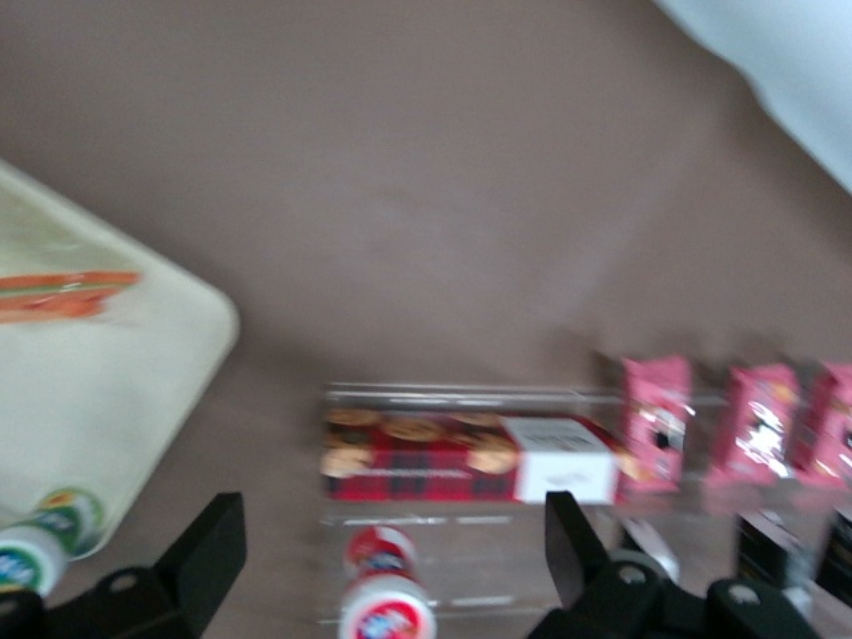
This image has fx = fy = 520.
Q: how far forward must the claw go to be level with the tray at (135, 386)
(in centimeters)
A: About 27.4 cm.
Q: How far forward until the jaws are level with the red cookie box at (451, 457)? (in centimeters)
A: The red cookie box at (451, 457): 21.0 cm.
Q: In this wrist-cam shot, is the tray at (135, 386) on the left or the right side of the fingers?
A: Left, I think.
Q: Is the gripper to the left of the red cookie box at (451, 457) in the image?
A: Yes
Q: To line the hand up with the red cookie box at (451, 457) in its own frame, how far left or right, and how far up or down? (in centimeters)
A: You'd move 2.3 cm right and 7.4 cm down.
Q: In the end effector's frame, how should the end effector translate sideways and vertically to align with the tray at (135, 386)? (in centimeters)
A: It's 24.4 cm left and 3.9 cm down.
